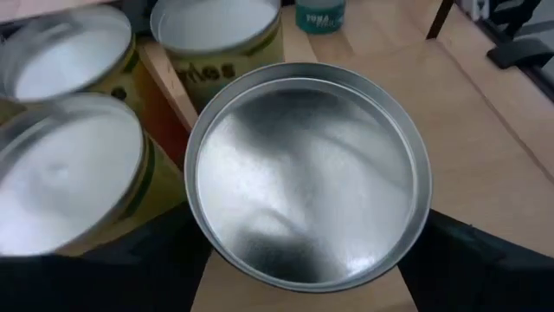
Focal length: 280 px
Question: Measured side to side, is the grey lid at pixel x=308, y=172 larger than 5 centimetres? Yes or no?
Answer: yes

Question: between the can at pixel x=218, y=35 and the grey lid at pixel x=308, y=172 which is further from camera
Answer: the can

